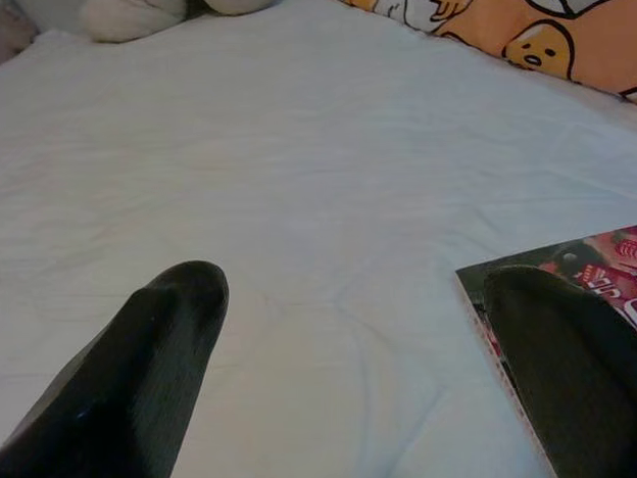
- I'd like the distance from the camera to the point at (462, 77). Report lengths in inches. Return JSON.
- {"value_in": 20.9}
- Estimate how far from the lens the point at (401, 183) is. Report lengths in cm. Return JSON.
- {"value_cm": 38.8}
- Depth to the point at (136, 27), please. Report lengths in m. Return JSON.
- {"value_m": 0.913}
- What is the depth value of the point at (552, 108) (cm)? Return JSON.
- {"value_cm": 43.8}
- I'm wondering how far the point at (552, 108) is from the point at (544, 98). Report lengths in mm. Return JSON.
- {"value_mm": 26}
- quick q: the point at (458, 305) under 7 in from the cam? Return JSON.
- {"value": false}
